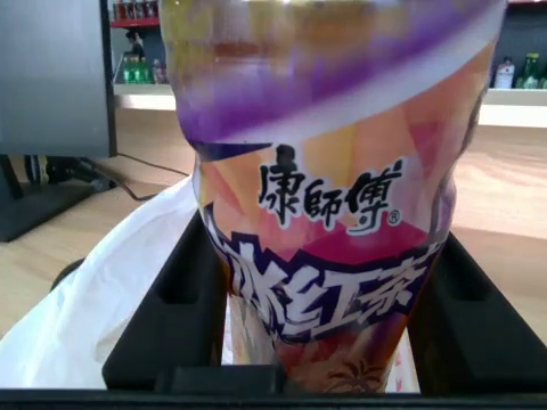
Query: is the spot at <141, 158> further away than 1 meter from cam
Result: nope
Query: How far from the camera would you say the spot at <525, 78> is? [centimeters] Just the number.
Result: 153.1
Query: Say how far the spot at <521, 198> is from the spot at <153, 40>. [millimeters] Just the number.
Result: 2125
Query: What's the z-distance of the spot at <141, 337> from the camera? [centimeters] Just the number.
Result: 7.2
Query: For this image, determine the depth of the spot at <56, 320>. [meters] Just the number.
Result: 0.265
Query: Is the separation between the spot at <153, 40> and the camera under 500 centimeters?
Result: yep
